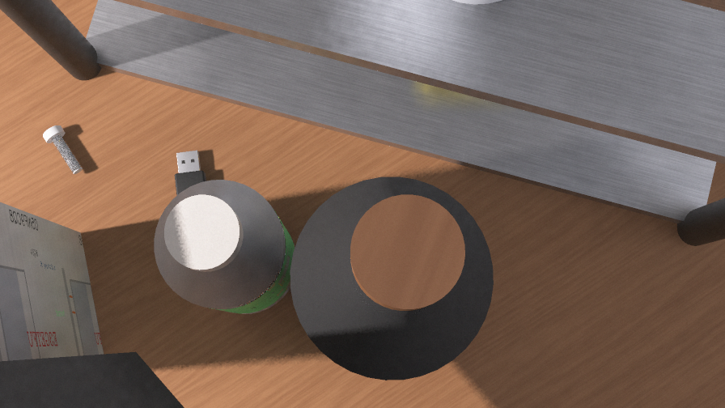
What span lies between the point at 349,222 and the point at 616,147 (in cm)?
26.4

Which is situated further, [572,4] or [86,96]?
[86,96]

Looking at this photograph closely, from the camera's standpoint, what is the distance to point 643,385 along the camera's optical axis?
55.7cm

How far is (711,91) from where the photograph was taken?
1.348 feet

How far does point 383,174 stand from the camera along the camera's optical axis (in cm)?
57.1

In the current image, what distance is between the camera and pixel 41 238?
487mm

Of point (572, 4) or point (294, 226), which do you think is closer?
point (572, 4)

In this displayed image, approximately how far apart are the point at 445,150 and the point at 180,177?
148 millimetres

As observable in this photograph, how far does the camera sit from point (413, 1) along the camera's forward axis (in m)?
0.415

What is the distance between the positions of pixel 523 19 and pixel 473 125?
153mm

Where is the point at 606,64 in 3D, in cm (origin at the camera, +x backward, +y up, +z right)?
(-41.2, 5.7, 9.9)

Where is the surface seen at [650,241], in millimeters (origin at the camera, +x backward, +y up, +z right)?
(-567, -21, 161)

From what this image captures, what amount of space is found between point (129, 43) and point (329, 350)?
0.896 ft

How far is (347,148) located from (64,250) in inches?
6.44

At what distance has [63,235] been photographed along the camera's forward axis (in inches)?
20.76

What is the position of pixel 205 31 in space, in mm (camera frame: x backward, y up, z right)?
(-570, 97, -88)

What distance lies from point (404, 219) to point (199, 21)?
19.3 centimetres

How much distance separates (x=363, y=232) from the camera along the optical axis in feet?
0.867

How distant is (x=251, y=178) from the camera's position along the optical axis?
0.570 m

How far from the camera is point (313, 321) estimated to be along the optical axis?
1.196ft
